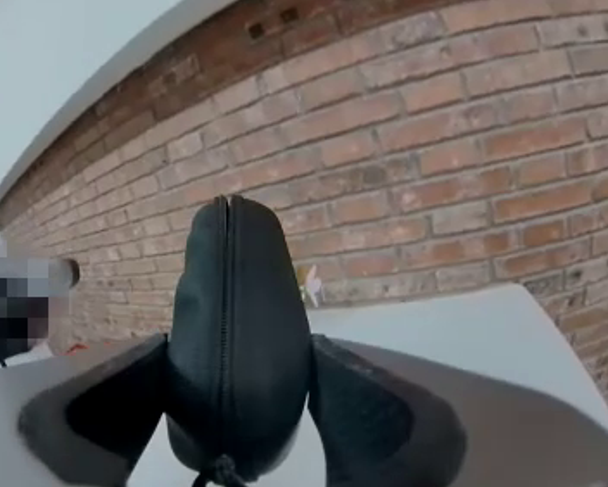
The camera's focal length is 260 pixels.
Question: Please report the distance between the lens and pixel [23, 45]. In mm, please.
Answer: 379 millimetres

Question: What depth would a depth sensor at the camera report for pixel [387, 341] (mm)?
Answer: 474 millimetres

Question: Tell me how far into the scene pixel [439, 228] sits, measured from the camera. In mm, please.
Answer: 497 millimetres

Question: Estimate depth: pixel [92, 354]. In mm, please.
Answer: 71 millimetres

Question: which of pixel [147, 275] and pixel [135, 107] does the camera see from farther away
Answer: pixel [147, 275]

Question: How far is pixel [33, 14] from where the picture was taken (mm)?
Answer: 331 millimetres

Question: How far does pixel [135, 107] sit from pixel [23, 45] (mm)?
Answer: 537 millimetres

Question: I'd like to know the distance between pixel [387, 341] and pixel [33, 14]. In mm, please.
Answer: 1291 millimetres

